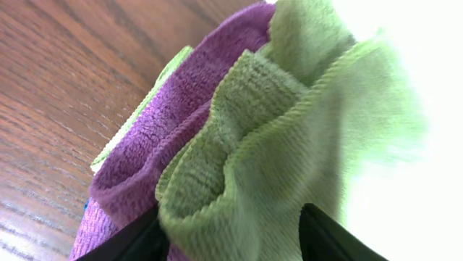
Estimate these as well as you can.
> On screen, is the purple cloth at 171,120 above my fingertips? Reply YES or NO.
YES
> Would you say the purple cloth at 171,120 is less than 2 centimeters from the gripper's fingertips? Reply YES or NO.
NO
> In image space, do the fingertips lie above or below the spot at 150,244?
above
